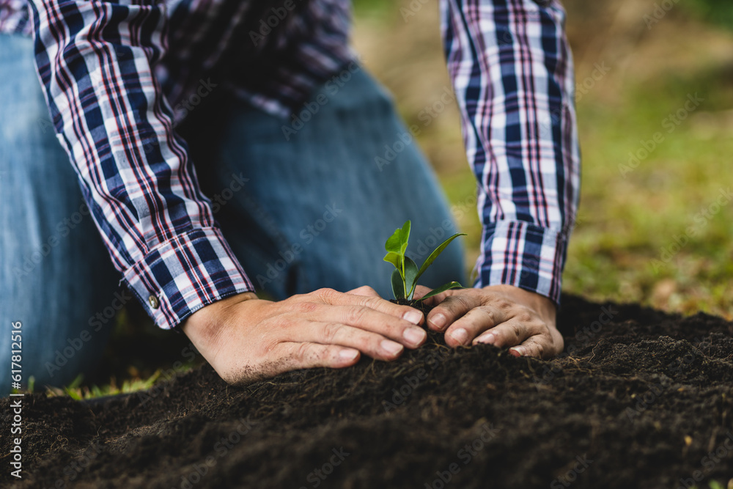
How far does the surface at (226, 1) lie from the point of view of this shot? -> 31.3 inches
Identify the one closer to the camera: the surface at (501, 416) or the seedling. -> the surface at (501, 416)
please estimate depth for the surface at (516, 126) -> 28.1 inches
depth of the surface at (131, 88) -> 24.7 inches
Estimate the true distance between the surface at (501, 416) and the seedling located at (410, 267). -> 6.1 inches
